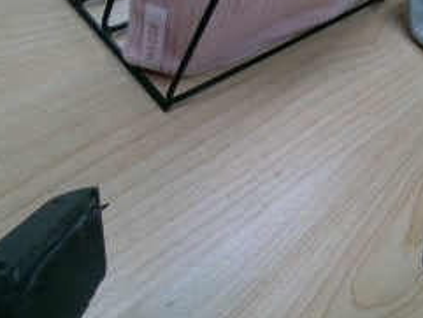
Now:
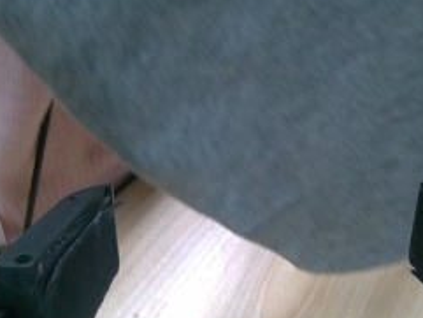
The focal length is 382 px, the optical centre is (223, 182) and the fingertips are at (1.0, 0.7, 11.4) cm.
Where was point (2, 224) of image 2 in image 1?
[166, 37]
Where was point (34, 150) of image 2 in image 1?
out of view
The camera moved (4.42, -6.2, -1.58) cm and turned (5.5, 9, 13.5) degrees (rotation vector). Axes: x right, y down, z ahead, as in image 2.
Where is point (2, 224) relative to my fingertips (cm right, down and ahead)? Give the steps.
Match in image 1: (166, 37)
Lens distortion: small
Without the rotation = (166, 37) rotated by (-5.5, -9, -13.5) degrees = (77, 97)
Disparity in y = 97 - 224 = -127 px
Pixels from centre = 97 - 182 = -85 px
Depth = (focal length * move down - pixels from centre * move ahead) / disparity = (382 * (-6.2) - (-85) * (-1.58)) / (-127) = (-2368.4 - 134.3) / (-127) = -2502.7 / (-127) = 19.7 cm
Right of the camera = (x - centre x) * depth / focal length = (2 - 223) * 19.7 / 382 = -11.4 cm
Down from the camera = (y - centre y) * depth / focal length = (224 - 182) * 19.7 / 382 = 2.2 cm
Offset = (right, down, depth) - fingertips = (-11.4, 2.2, 19.7) - (1.0, 0.7, 11.4) = (-12.4, 1.5, 8.3) cm
Between the fingers? no
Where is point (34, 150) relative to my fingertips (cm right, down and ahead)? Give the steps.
Match in image 1: out of view, so can't triangulate
Estimated depth ≈ 16.8 cm
Right of the camera = (x - centre x) * depth / focal length = (34 - 223) * 16.8 / 382 = -8.3 cm
Down from the camera = (y - centre y) * depth / focal length = (150 - 182) * 16.8 / 382 = -1.4 cm
Offset = (right, down, depth) - fingertips = (-8.3, -1.4, 16.8) - (1.0, 0.7, 11.4) = (-9.3, -2.1, 5.4) cm
Between the fingers? no
